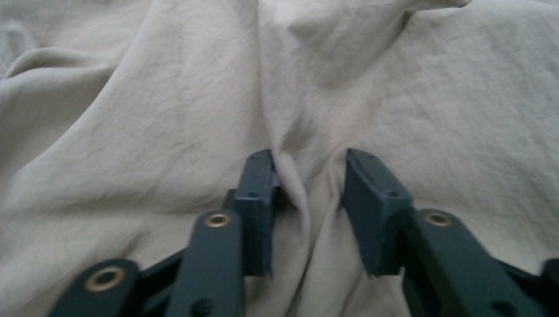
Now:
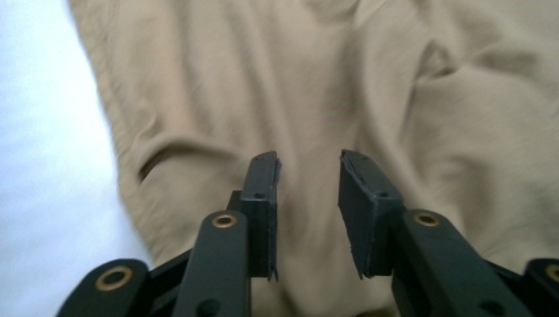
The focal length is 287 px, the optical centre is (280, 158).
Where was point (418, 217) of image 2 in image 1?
on the gripper
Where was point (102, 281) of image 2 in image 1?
on the gripper
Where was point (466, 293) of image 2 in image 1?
on the gripper
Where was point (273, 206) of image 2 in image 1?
on the gripper
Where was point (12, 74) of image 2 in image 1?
out of view
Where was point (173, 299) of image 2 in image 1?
on the gripper
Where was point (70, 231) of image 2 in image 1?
out of view
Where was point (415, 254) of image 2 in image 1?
on the gripper
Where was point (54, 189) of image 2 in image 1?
out of view
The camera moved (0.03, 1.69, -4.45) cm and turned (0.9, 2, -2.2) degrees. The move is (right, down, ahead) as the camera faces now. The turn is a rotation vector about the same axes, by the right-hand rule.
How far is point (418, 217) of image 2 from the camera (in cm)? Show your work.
Match in image 1: it moves with the camera, so can't triangulate
Estimated depth ≈ 7.0 cm
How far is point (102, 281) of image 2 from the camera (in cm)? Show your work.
Match in image 1: it moves with the camera, so can't triangulate
Estimated depth ≈ 5.7 cm
